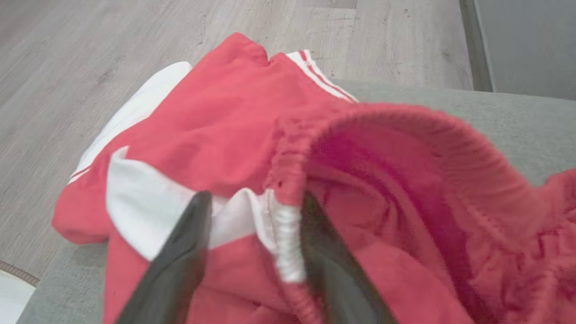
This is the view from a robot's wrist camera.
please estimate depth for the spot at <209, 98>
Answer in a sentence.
I'd say 15.7 cm.

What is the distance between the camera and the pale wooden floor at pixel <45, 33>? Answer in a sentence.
It's roughly 98.4 cm from the lens.

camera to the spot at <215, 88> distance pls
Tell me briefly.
Roughly 16.7 cm from the viewpoint.

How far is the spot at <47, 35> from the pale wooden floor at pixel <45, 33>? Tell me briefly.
Around 1.8 cm.

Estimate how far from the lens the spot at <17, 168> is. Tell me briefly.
About 65.4 cm from the camera.

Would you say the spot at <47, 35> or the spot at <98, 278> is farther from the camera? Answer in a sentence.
I'd go with the spot at <47, 35>.

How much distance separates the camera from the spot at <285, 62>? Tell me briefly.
Estimated at 18.8 cm.

